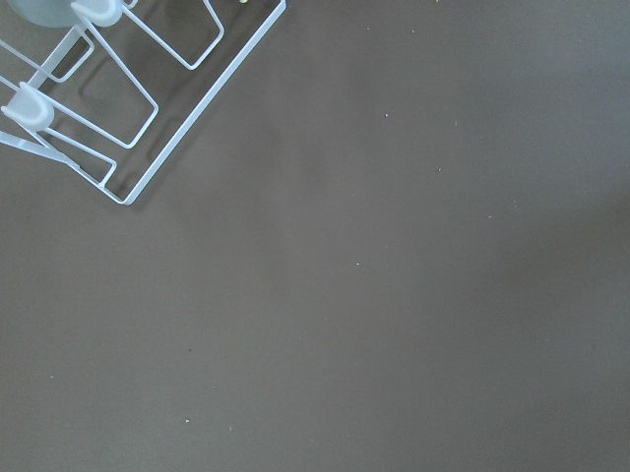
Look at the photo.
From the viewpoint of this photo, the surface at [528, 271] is 40 cm away.
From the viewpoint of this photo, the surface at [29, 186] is 40 cm away.
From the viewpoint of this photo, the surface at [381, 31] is 40 cm away.
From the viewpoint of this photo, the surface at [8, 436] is 40 cm away.
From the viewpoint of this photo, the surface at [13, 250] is 40 cm away.
